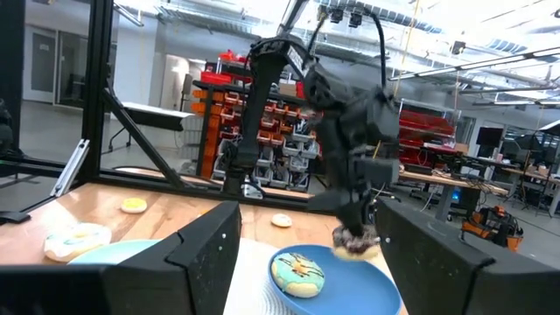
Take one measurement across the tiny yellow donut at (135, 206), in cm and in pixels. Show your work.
Physical span ~ 4.9 cm
Edges: (122, 205), (146, 205)
Span in the image = 146 - 122 = 24 px
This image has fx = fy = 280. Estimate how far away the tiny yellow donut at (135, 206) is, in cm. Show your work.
Distance from the camera = focal length * physical span / span in the image = 280 * 4.9 / 24 = 57.2 cm
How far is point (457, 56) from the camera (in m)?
4.622
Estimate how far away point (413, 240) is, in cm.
7.9
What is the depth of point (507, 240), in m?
2.258
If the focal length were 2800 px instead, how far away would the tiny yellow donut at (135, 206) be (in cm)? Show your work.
Distance from the camera = focal length * physical span / span in the image = 2800 * 4.9 / 24 = 571.7 cm
